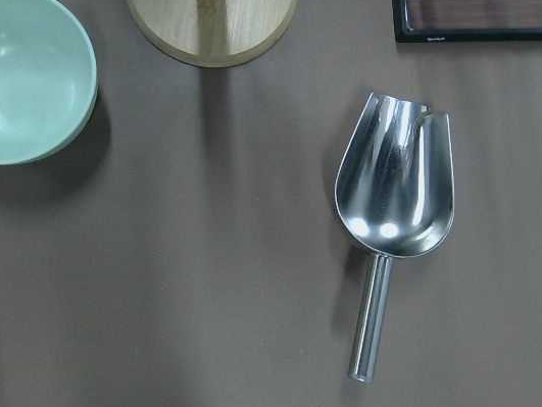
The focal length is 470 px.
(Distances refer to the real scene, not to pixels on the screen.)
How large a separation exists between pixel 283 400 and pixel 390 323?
0.110m

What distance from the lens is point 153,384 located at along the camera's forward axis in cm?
37.6

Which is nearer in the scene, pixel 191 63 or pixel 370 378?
pixel 370 378

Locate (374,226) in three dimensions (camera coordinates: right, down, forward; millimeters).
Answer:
(82, 19, 379)

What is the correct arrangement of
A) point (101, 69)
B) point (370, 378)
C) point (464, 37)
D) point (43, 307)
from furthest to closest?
point (464, 37), point (101, 69), point (43, 307), point (370, 378)

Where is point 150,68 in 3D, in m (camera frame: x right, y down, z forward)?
(-0.103, -0.116, 0.405)

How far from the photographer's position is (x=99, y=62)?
402 mm

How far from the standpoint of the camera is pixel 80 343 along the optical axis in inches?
14.74

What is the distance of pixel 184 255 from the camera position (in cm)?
39.0

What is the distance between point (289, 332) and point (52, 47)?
30.2 centimetres

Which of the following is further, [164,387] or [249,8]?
[249,8]

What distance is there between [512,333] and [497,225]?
0.305ft

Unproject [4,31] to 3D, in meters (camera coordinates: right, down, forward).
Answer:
(-0.211, -0.137, 0.372)

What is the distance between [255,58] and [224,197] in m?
0.125

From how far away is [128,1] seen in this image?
1.324 feet

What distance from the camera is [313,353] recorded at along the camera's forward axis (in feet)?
1.282

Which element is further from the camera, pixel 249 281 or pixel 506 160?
pixel 506 160

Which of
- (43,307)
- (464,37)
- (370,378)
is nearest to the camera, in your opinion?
(370,378)

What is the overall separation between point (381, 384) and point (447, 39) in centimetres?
30.7

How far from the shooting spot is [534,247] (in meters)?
0.419

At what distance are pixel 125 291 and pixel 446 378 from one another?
0.279m

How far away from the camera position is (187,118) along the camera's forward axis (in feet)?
1.324

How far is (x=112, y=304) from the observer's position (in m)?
0.380
